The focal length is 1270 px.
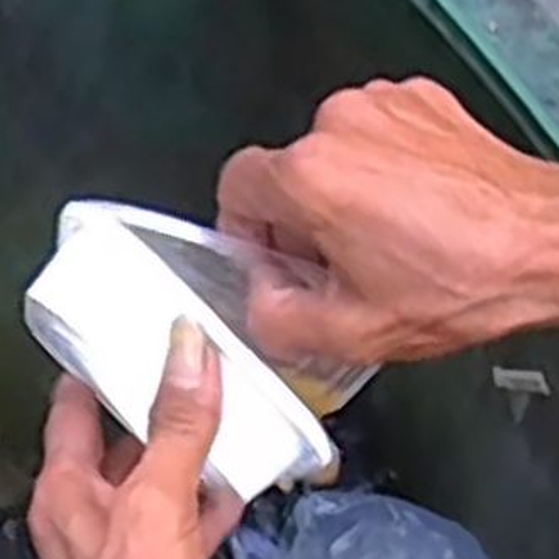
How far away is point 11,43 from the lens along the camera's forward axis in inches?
30.51

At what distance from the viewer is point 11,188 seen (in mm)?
883

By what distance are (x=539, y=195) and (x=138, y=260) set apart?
140 millimetres

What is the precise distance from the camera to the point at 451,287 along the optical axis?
379 mm

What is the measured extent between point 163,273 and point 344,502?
56.5 cm

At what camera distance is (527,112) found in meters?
0.572

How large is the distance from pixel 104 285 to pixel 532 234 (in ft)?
0.491

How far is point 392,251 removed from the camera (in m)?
0.381

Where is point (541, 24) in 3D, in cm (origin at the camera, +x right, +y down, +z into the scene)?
(12.3, -11.9, 60.1)

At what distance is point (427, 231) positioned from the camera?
1.240 feet

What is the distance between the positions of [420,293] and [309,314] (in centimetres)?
4.1

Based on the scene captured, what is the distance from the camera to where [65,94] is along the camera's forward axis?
0.826 metres

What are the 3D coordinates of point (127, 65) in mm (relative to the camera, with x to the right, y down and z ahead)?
(-91, -129, 815)

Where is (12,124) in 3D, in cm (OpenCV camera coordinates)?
(-16.4, -9.4, 83.4)

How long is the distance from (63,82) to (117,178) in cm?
9.3

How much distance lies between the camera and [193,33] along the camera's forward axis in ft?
2.638

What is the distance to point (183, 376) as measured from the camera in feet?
1.423
